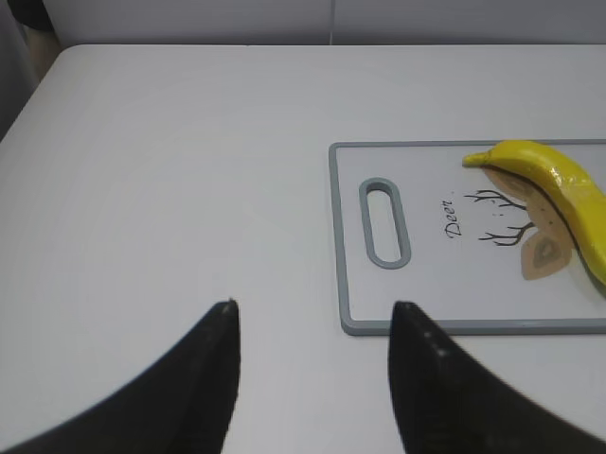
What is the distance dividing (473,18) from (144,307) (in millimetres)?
583

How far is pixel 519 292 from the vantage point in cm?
39.3

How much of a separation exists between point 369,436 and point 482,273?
0.17 meters

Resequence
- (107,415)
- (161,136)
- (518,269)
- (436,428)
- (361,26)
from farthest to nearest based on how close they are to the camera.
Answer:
1. (361,26)
2. (161,136)
3. (518,269)
4. (436,428)
5. (107,415)

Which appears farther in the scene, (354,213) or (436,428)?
(354,213)

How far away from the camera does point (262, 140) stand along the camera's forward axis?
537 mm

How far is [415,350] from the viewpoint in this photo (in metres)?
0.11

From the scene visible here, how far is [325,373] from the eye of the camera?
1.158 ft

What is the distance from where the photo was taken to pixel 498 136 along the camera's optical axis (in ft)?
1.75

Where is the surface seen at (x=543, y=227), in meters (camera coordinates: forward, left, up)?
(0.437, -0.222, -0.013)

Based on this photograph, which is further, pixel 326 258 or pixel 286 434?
pixel 326 258

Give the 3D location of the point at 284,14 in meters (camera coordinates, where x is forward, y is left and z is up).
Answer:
(0.675, 0.030, 0.287)

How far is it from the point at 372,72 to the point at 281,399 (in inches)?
17.63

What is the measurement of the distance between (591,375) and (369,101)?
1.228ft

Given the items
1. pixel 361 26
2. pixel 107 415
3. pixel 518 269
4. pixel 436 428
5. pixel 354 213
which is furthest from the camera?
pixel 361 26

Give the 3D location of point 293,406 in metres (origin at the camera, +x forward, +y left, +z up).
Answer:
(0.337, 0.009, -0.139)

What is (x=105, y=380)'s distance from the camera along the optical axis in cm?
34.9

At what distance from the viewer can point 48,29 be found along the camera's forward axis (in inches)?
27.08

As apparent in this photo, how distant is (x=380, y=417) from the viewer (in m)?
0.33

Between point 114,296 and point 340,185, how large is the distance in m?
0.24

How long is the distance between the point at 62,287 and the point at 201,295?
0.398ft

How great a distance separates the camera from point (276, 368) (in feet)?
1.17

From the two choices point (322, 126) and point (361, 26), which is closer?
point (322, 126)
